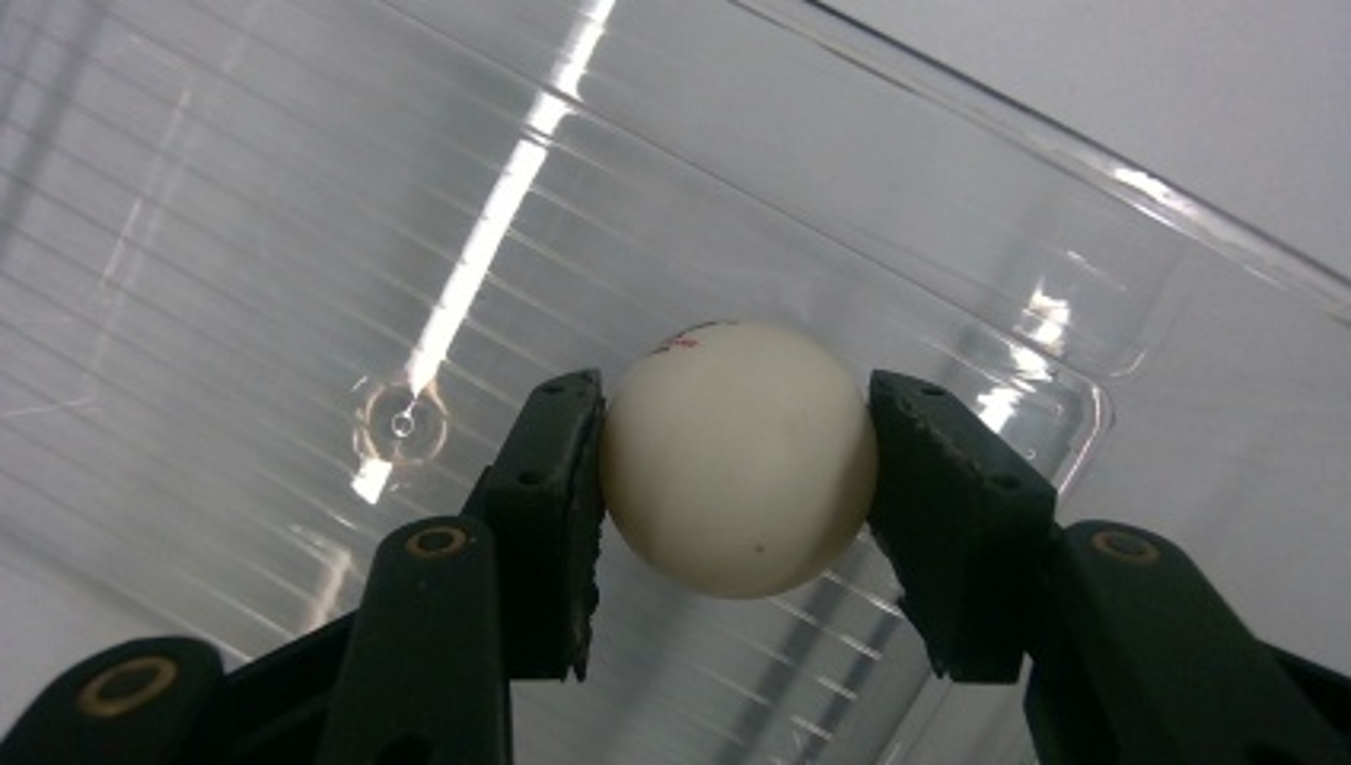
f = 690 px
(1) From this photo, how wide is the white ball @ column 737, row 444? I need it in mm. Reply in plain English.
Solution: The width of the white ball @ column 737, row 444 is 35 mm.
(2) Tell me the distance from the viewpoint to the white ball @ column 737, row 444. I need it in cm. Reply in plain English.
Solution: The white ball @ column 737, row 444 sits 8.0 cm from the camera.
